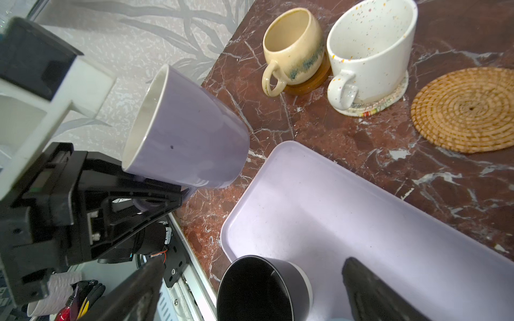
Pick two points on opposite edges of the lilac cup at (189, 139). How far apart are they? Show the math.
Real span ≈ 7.4 cm
Edge pixels: (172, 183), (209, 93)
Span in the image = √((209 - 172)² + (183 - 93)²) = 97 px
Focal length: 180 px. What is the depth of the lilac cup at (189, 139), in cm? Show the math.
Distance from the camera = focal length · real span / span in the image = 180 · 7.4 / 97 = 13.7 cm
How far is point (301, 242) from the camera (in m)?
0.268
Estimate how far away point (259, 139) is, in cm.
38.2
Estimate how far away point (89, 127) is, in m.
0.516
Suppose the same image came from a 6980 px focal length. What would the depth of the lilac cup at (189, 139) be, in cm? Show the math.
Distance from the camera = focal length · real span / span in the image = 6980 · 7.4 / 97 = 532.5 cm
